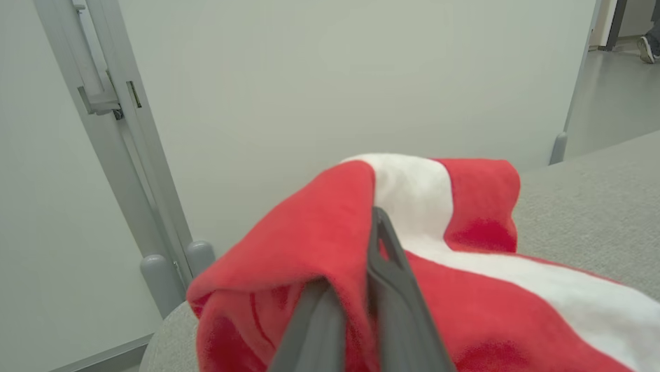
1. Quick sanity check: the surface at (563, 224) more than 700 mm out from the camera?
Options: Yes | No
No
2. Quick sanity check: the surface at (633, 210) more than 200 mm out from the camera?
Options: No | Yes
Yes
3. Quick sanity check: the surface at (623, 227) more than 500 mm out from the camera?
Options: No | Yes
No
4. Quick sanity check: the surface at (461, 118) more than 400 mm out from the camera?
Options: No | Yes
Yes
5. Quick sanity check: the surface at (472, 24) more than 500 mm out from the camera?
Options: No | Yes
Yes
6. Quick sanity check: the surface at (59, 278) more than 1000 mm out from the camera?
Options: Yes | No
No
